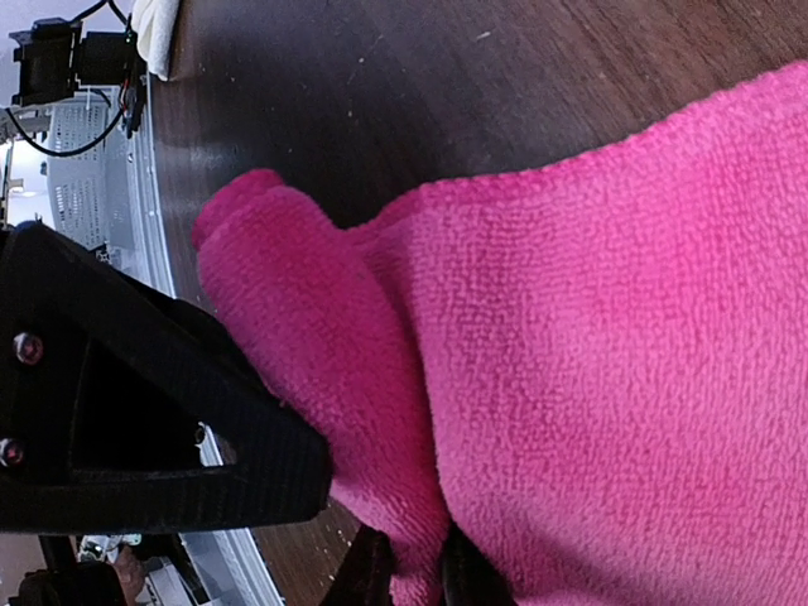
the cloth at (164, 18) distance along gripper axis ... 22.8 centimeters
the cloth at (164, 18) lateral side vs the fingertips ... left
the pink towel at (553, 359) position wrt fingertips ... 2.2 centimeters right, 5.1 centimeters up and 0.5 centimeters back
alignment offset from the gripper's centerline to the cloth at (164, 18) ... 18.1 centimeters left and 18.3 centimeters up
